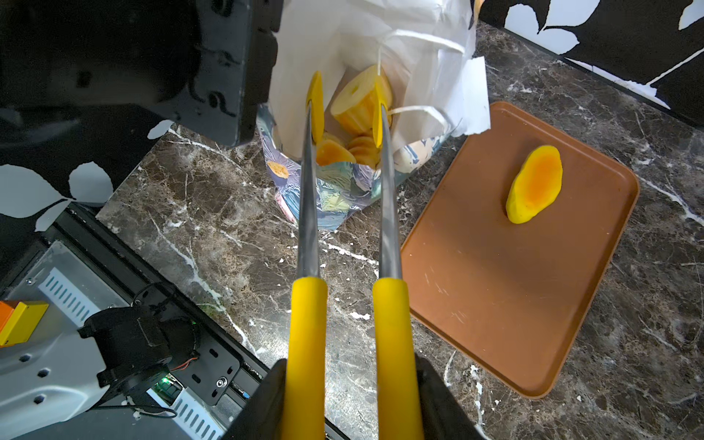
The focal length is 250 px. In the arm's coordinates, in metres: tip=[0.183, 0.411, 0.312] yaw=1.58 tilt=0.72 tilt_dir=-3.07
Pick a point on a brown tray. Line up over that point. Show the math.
Brown tray: pixel (495, 274)
Spot straight below the gripper: (360, 314)
Gap right in the picture ≈ 0.210 m
Gap up in the picture ≈ 0.058 m
Picture right, in the arm's axes = (cos(yaw), sin(yaw)) = (cos(1.58), sin(1.58)) = (-0.009, 1.000)
Picture up, in the arm's axes = (-sin(yaw), cos(yaw)) = (-1.000, -0.009)
Move = gap right × picture right + gap up × picture up = 0.210 × (-0.009, 1.000) + 0.058 × (-1.000, -0.009) = (-0.060, 0.209) m
Goal = tip + move = (0.183, 0.411) + (-0.060, 0.209) = (0.123, 0.620) m
Length of the move = √((-0.060)² + 0.209²) = 0.217 m
Already lined up (within 0.02 m)? 0.217 ≥ 0.02, so no
